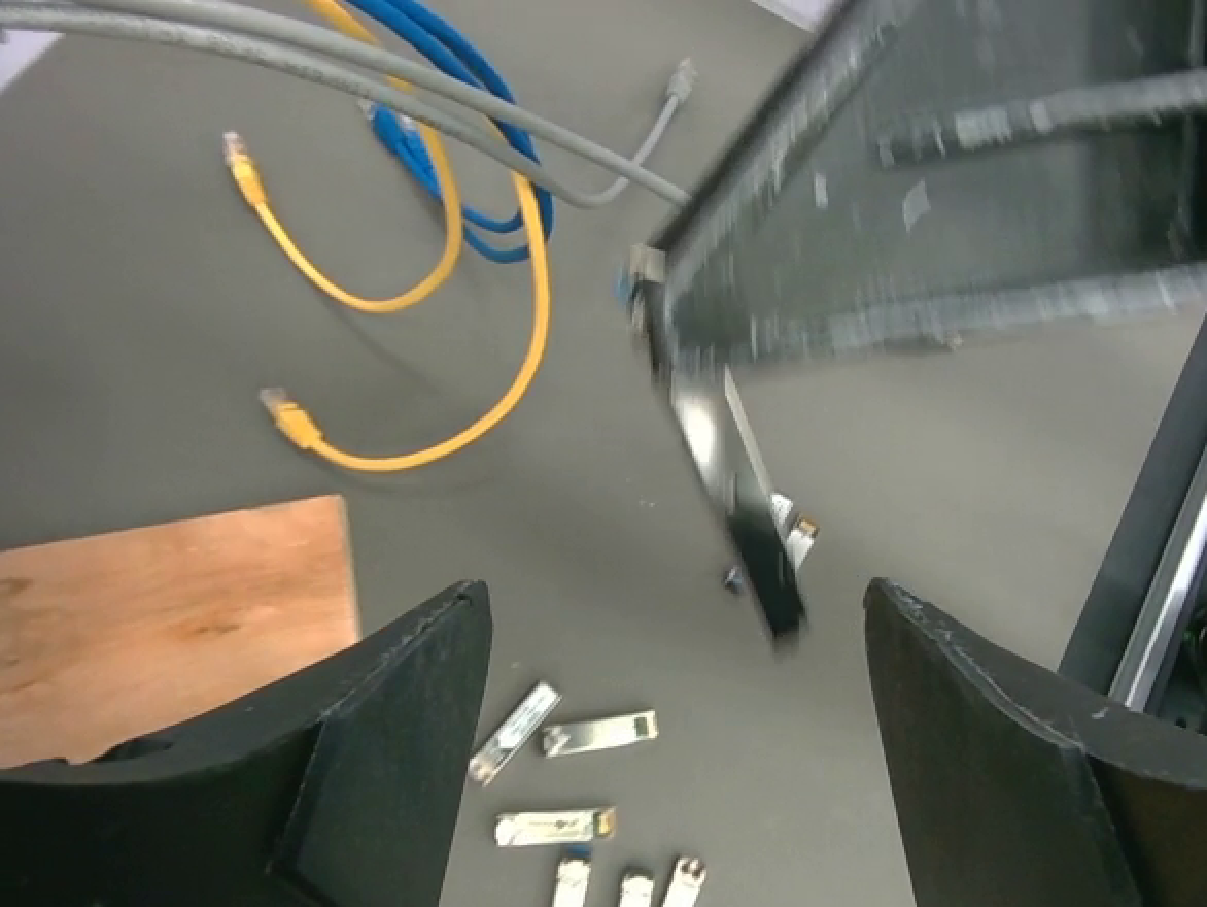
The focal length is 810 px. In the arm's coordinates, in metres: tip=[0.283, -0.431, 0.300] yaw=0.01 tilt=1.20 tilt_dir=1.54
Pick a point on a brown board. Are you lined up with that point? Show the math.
Brown board: at (134, 629)
Spot straight below the gripper: (637, 709)
Error right in the image ≈ -0.247 m
Error up in the image ≈ 0.035 m
Image right, in the arm's axes = (cos(yaw), sin(yaw)) = (cos(0.01), sin(0.01)) = (1.000, 0.010)
Image up, in the arm's axes = (-sin(yaw), cos(yaw)) = (-0.010, 1.000)
Move = error right × image right + error up × image up = -0.247 × (1.000, 0.010) + 0.035 × (-0.010, 1.000) = (-0.247, 0.033) m
Target = tip + move = (0.283, -0.431) + (-0.247, 0.033) = (0.036, -0.398) m
Distance to move = √((-0.247)² + 0.033²) = 0.249 m
Lined up (within 0.02 m)? 0.249 ≥ 0.02, so no
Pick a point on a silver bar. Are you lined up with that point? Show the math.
Silver bar: at (528, 716)
Spot straight below the gripper: (637, 709)
Error right in the image ≈ -0.055 m
Error up in the image ≈ -0.003 m
Image right, in the arm's axes = (cos(yaw), sin(yaw)) = (cos(0.01), sin(0.01)) = (1.000, 0.010)
Image up, in the arm's axes = (-sin(yaw), cos(yaw)) = (-0.010, 1.000)
Move = error right × image right + error up × image up = -0.055 × (1.000, 0.010) + (-0.003) × (-0.010, 1.000) = (-0.055, -0.004) m
Target = tip + move = (0.283, -0.431) + (-0.055, -0.004) = (0.228, -0.435) m
Distance to move = √((-0.055)² + (-0.004)²) = 0.055 m
Lined up (within 0.02 m)? 0.055 ≥ 0.02, so no
